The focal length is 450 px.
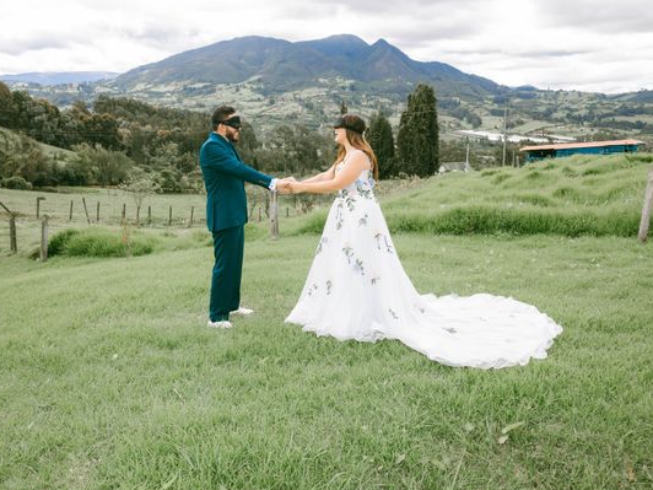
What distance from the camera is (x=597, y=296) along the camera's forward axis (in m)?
7.55

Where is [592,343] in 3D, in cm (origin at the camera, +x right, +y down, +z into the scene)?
(308, 114, 549)

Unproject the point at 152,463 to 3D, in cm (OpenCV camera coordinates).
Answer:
(-130, 162, 337)

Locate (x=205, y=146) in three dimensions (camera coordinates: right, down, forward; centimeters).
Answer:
(-162, -131, 592)

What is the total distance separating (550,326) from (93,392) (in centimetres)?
534

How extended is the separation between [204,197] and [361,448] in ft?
209

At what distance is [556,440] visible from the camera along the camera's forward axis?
3740mm

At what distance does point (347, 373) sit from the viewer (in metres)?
4.80

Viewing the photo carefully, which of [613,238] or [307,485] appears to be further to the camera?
[613,238]

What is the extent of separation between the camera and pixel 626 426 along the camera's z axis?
152 inches

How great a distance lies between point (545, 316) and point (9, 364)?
6772mm

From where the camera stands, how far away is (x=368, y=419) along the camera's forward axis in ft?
13.0

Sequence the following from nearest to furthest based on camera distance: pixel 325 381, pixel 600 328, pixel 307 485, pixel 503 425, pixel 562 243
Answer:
pixel 307 485 → pixel 503 425 → pixel 325 381 → pixel 600 328 → pixel 562 243

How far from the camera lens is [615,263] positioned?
10.1 metres

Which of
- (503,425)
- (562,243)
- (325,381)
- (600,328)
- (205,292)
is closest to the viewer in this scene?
(503,425)

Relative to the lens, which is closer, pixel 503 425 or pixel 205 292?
pixel 503 425

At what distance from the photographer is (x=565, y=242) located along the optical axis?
40.9ft

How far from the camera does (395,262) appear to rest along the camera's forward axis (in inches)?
245

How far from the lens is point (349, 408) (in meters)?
4.10

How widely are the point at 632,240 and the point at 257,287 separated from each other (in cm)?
1007

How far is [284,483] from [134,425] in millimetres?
1483

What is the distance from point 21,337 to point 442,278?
7.11 m
